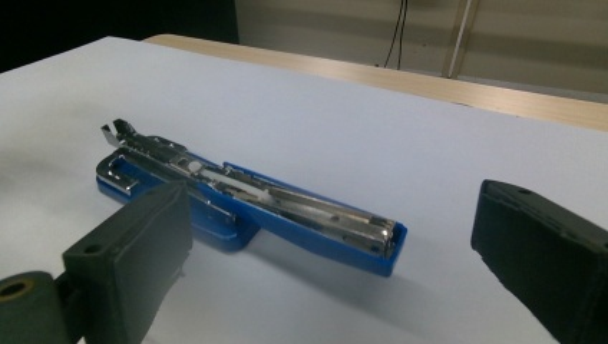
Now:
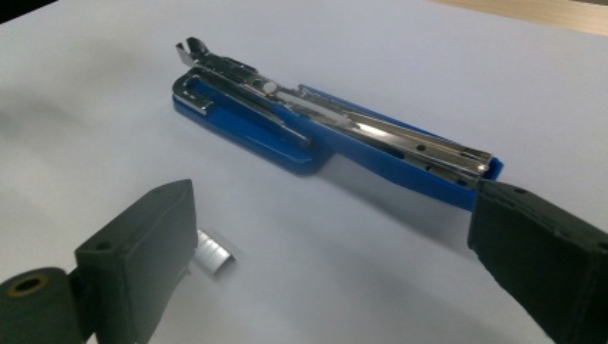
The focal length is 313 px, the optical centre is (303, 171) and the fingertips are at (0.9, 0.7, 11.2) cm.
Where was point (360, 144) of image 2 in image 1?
[280, 218]
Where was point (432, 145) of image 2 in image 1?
[344, 215]
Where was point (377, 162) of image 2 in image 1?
[298, 235]
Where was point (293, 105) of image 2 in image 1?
[217, 183]
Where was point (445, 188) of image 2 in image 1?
[361, 256]
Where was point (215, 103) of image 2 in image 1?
[141, 183]
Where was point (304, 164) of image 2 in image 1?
[230, 240]
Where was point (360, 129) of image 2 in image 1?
[280, 204]
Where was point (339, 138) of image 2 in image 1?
[261, 213]
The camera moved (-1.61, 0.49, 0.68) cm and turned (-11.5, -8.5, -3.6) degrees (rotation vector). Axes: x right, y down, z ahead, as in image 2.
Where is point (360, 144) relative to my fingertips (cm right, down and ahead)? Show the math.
In image 1: (280, 218)
Lens distortion: small
Without the rotation = (280, 218) rotated by (11.5, 8.5, 3.6) degrees = (326, 155)
Parallax in x = 326 - 360 = -34 px
Pixels from centre = 326 - 303 = 23 px
Depth = (focal length * move right - pixels from centre * move ahead) / parallax = (313 * (-1.61) - 23 * 0.68) / (-34) = (-503.93 - 15.64) / (-34) = -519.57 / (-34) = 15.3 cm
Right of the camera = (x - centre x) * depth / focal length = (360 - 303) * 15.3 / 313 = 2.8 cm
Down from the camera = (y - centre y) * depth / focal length = (144 - 171) * 15.3 / 313 = -1.3 cm
Offset = (right, down, depth) - fingertips = (2.8, -1.3, 15.3) - (0.9, 0.7, 11.2) = (1.9, -2.0, 4.1) cm
Between the fingers? no
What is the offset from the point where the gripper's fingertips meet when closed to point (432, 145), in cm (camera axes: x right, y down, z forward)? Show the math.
In image 1: (344, 215)
Lens distortion: small
Without the rotation = (344, 215) rotated by (11.5, 8.5, 3.6) degrees = (391, 156)
Parallax in x = 391 - 432 = -41 px
Pixels from centre = 391 - 303 = 88 px
Depth = (focal length * move right - pixels from centre * move ahead) / parallax = (313 * (-1.61) - 88 * 0.68) / (-41) = (-503.93 - 59.84) / (-41) = -563.77 / (-41) = 13.8 cm
Right of the camera = (x - centre x) * depth / focal length = (432 - 303) * 13.8 / 313 = 5.7 cm
Down from the camera = (y - centre y) * depth / focal length = (145 - 171) * 13.8 / 313 = -1.1 cm
Offset = (right, down, depth) - fingertips = (5.7, -1.1, 13.8) - (0.9, 0.7, 11.2) = (4.8, -1.8, 2.6) cm
Between the fingers? no
